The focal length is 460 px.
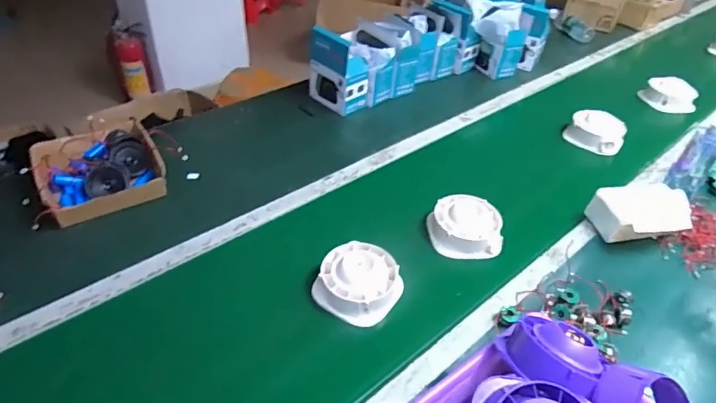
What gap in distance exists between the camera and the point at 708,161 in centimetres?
87.7

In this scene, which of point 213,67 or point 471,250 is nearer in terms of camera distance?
point 471,250

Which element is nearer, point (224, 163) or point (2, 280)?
point (2, 280)

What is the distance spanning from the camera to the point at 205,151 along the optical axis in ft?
3.525

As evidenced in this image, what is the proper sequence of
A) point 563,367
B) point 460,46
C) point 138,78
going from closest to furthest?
point 563,367 < point 460,46 < point 138,78

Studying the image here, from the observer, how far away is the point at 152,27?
203.5 centimetres

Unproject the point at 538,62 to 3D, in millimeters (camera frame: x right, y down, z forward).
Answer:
(574, -442, 1471)

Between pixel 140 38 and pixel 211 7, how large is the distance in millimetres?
341

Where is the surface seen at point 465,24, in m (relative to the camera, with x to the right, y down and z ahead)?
(0.309, -0.510, 1.331)

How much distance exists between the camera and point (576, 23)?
1.685 m

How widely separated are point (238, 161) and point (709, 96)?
70.55 inches

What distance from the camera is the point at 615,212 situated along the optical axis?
890 millimetres

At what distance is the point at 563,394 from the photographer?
19.69 inches

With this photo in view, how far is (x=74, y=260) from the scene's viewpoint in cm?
90.4

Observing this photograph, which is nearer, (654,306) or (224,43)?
(654,306)

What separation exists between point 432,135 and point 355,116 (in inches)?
8.03

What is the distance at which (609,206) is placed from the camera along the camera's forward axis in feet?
2.962

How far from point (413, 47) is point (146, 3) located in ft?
4.406

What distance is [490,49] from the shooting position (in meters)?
1.376

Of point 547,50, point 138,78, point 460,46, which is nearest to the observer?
point 460,46

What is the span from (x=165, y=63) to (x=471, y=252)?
183.5 centimetres

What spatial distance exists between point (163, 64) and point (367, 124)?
138.9 centimetres

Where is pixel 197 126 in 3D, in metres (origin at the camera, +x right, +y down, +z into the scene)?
(-0.390, -0.181, 1.122)
